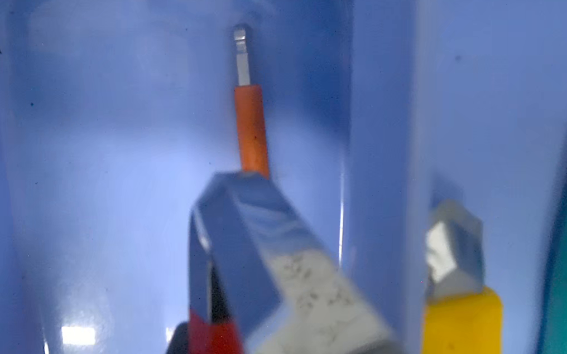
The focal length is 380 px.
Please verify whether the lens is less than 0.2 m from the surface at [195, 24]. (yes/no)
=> yes
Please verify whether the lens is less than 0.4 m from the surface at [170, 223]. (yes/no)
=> yes
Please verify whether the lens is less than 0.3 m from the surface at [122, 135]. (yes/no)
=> yes
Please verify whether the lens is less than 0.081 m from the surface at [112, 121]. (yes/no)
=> no
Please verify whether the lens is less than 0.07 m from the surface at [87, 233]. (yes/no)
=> no
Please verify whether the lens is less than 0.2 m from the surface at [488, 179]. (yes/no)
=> yes
